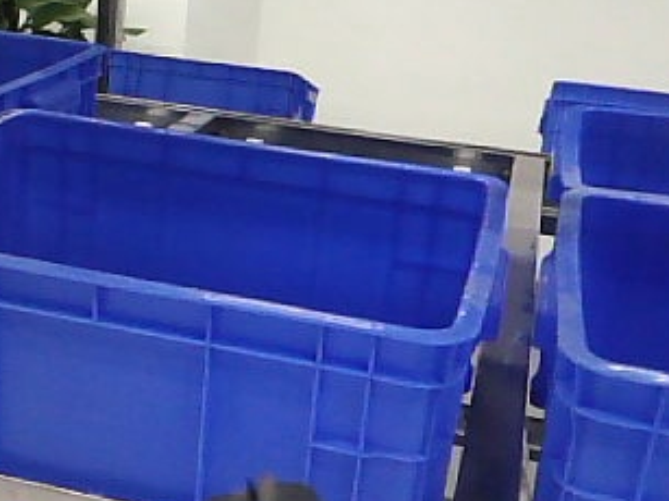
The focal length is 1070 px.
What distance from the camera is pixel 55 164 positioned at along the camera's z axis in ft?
2.994

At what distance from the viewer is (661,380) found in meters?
0.548

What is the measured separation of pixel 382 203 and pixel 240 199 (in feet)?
0.388

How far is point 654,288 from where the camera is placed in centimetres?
84.7

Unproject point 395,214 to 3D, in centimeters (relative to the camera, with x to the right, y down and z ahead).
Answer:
(4.8, -2.9, 86.8)

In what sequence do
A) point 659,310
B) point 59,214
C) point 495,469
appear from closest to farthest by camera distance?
point 495,469, point 659,310, point 59,214

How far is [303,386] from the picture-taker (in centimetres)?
59.3

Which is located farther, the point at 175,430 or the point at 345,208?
the point at 345,208

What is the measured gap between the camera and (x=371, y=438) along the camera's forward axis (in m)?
0.597

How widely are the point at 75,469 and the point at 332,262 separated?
0.314 meters

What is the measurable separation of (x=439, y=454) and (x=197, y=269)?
361 millimetres

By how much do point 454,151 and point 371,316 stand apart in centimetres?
69.4

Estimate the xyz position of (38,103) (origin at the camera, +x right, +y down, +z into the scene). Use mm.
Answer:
(-297, -148, 1060)

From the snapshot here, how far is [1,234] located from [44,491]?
0.320 metres

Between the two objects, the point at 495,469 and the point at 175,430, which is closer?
the point at 175,430

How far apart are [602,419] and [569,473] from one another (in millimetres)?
42

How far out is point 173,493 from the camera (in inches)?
25.14

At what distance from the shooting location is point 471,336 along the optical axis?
57.5 centimetres

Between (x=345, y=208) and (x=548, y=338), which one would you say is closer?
(x=548, y=338)

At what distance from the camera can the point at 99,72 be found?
1.209 meters

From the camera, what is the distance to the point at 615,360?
0.866 metres

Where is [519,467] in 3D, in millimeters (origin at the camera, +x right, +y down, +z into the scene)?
(123, 145, 730)

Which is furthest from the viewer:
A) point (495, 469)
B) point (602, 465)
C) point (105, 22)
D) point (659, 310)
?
point (105, 22)
